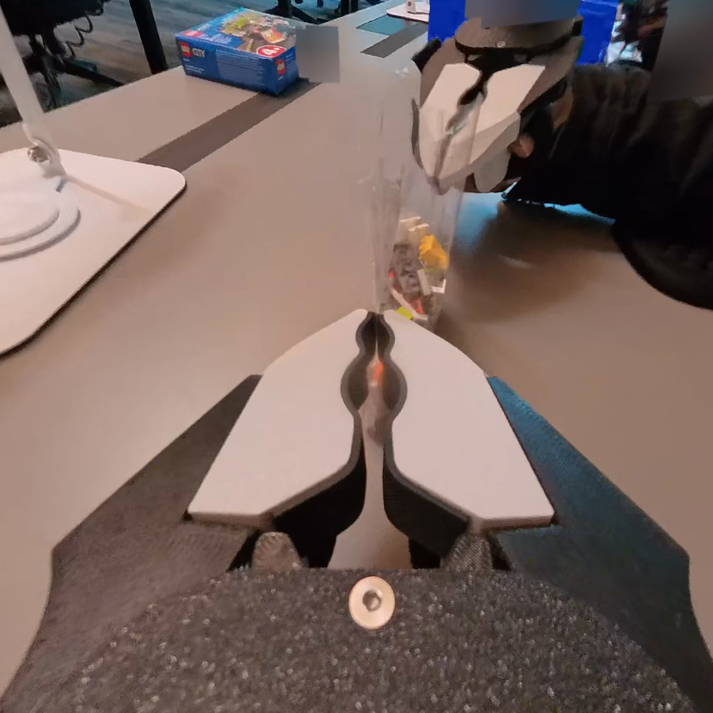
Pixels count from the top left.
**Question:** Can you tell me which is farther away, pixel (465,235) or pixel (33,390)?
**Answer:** pixel (465,235)

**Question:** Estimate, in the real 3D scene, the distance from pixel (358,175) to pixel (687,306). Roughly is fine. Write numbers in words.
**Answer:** thirty-one centimetres

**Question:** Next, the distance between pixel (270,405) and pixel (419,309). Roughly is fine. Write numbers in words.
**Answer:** ten centimetres

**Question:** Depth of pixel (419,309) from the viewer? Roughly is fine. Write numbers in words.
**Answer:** seventeen centimetres

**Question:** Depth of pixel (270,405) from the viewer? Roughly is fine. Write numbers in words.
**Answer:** nine centimetres

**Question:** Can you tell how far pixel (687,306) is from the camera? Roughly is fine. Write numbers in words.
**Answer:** twenty-eight centimetres

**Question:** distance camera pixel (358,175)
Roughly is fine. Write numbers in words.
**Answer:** thirty-seven centimetres

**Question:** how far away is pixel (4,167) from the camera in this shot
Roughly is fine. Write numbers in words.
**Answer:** thirty-three centimetres

